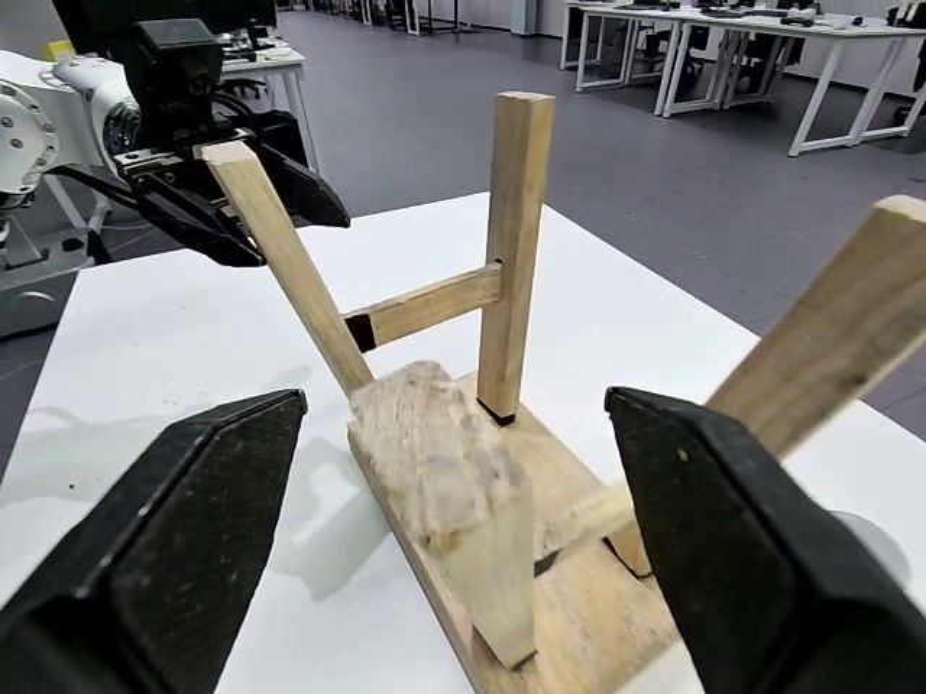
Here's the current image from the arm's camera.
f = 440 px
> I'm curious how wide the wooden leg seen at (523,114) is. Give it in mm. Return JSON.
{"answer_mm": 28}
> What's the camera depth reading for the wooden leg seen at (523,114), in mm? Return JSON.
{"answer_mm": 204}
